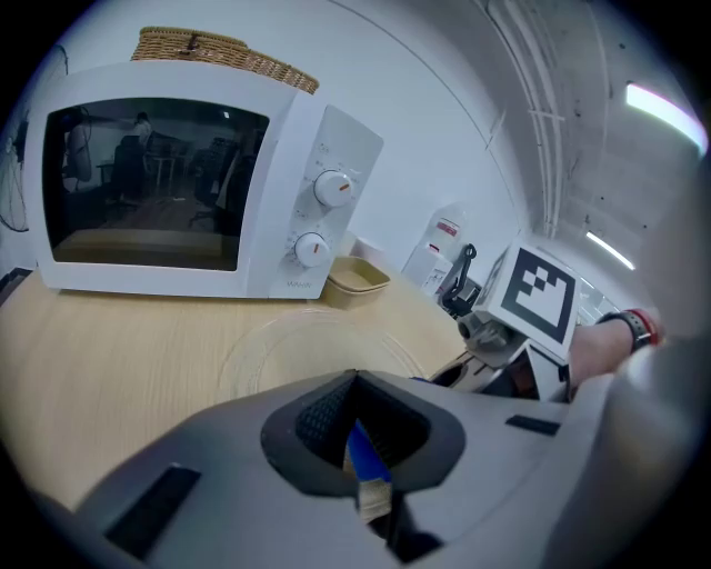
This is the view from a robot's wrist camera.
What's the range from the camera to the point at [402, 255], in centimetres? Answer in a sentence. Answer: Relative to the camera, the point at [402, 255] sits at a depth of 158.0cm.
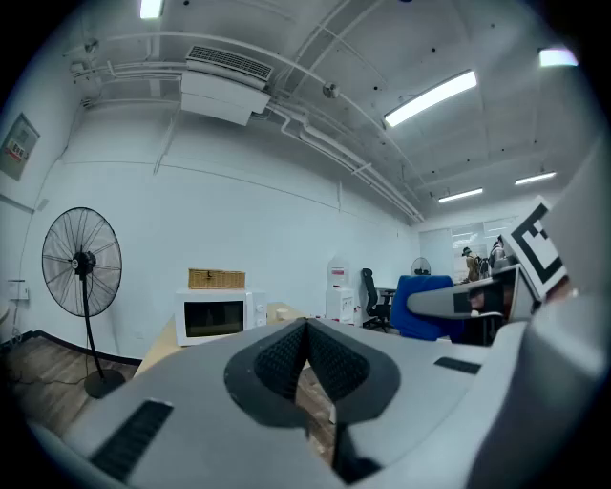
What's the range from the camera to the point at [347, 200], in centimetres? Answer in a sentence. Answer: Relative to the camera, the point at [347, 200] sits at a depth of 271.4cm.
